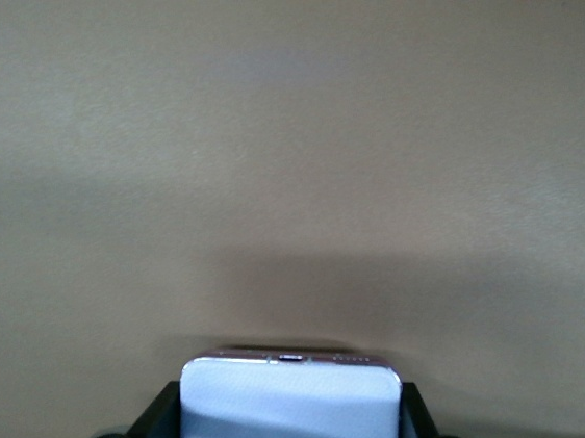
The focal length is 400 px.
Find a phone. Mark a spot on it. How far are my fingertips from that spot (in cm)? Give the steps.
Where the fingertips would meet: pixel (295, 397), depth ≈ 16.4 cm
Phone: pixel (281, 423), depth ≈ 13.6 cm
Ahead = object depth - fingertip depth = 13.6 - 16.4 = -2.8 cm
Right of the fingertips ≈ -0.3 cm
Down from the fingertips ≈ -0.1 cm
Straight-line distance = sqrt(ahead^2 + right^2 + down^2) = sqrt((-2.8)^2 + (-0.3)^2 + (-0.1)^2) = 2.8 cm
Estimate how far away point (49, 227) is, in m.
0.155
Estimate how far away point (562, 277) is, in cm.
16.3
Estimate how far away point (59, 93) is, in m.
0.150
